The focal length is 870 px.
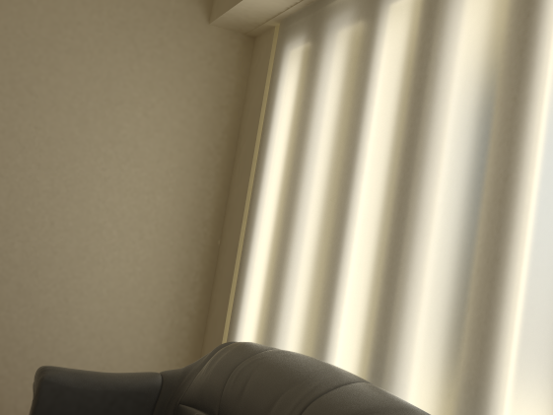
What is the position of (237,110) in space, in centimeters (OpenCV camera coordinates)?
(-24, -58, 526)

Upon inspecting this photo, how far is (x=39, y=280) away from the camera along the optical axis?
4830 millimetres

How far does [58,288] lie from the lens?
4.87 m

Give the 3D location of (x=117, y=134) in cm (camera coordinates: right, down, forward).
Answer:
(-91, -42, 499)

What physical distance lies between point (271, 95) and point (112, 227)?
46.5 inches

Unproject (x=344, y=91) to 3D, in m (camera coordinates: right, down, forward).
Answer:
(0.30, -0.52, 3.86)

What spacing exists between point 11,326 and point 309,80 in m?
2.11

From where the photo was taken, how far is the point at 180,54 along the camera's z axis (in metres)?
5.13

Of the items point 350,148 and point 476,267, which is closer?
point 476,267

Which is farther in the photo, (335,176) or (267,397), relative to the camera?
(335,176)

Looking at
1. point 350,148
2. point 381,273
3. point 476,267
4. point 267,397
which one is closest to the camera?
point 476,267

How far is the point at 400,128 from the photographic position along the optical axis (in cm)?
332

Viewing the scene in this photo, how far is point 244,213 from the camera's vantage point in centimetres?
490

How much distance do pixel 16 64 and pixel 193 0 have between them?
43.8 inches

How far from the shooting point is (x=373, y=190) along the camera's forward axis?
3440 mm

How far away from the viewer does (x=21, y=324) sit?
4.79 metres

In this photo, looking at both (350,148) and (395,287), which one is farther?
(350,148)

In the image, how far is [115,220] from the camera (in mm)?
4986

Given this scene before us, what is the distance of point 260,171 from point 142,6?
1249mm

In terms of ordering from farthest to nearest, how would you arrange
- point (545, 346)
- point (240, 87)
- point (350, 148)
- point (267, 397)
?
point (240, 87), point (350, 148), point (267, 397), point (545, 346)

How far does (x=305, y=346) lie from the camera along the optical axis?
377 centimetres

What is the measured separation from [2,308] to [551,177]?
3291 mm

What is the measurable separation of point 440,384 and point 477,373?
0.66 ft
